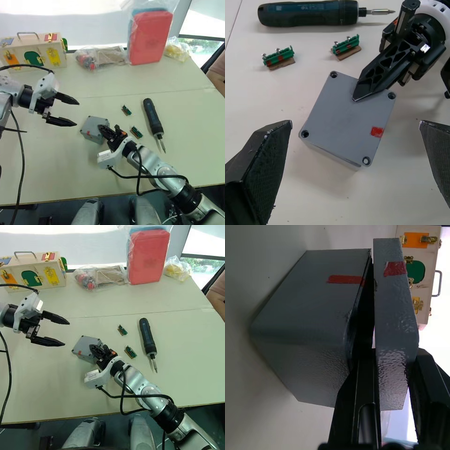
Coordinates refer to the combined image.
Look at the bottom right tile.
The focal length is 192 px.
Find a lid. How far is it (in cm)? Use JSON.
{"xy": [395, 318], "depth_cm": 7.4}
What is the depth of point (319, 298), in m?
0.087
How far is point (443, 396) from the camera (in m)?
0.063
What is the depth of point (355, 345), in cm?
8.6
